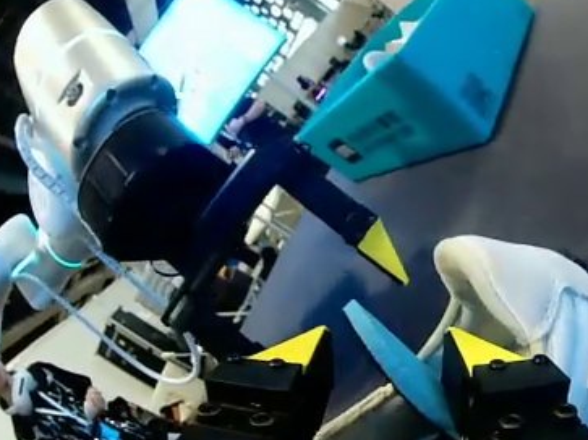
Of the spot at [240, 86] and the spot at [561, 133], nearest the camera position is the spot at [561, 133].
Of the spot at [535, 188] and the spot at [358, 118], nearest the camera position is the spot at [535, 188].
Of the spot at [378, 10] and the spot at [224, 13], nearest the camera position is the spot at [224, 13].
